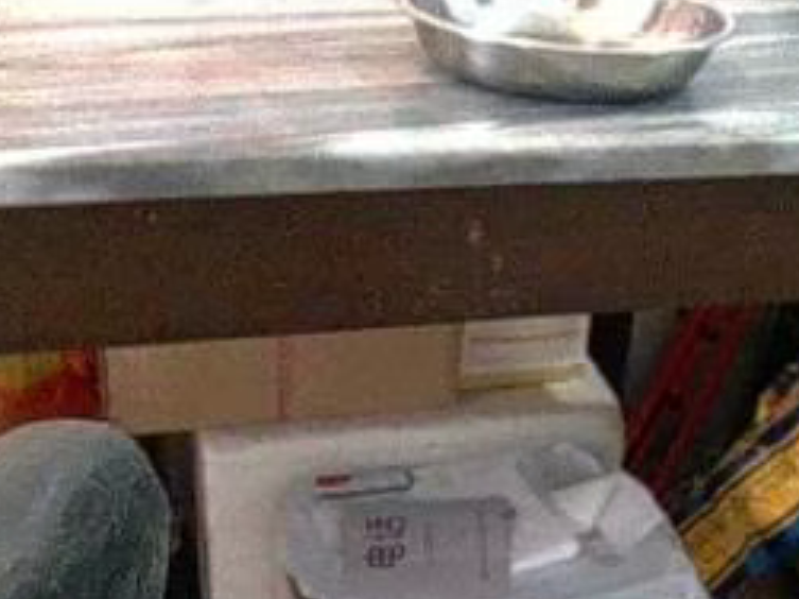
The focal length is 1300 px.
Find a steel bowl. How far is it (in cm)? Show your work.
Location: (514, 55)
Opposite edges: (412, 18), (713, 50)
Size in pixels = sqrt((713 - 412)**2 + (50 - 18)**2) = 303 px
Real size ~ 13.1 cm
Depth = focal length * real size / size in pixels = 1300 * 13.1 / 303 = 56.2 cm
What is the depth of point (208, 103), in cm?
53.3
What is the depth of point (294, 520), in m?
1.051
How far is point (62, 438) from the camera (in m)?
0.096
